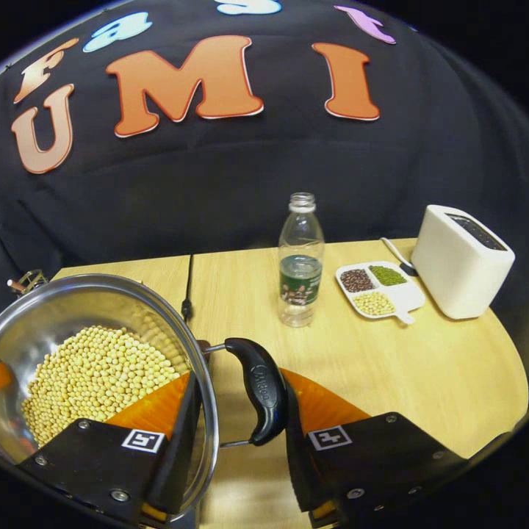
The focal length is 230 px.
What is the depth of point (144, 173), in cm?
47.5
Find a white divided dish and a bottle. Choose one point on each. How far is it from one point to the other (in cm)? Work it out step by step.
White divided dish: pixel (405, 296), depth: about 33.5 cm
Bottle: pixel (301, 234), depth: about 25.0 cm
Offset in the image plane: about 25.5 cm
Depth offset = 33.5 - 25.0 = 8.5 cm
Total distance = sqrt(offset in the image plane^2 + depth offset^2) = sqrt(25.5^2 + 8.5^2) = 26.9 cm
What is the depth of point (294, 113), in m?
0.401
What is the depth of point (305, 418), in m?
0.080
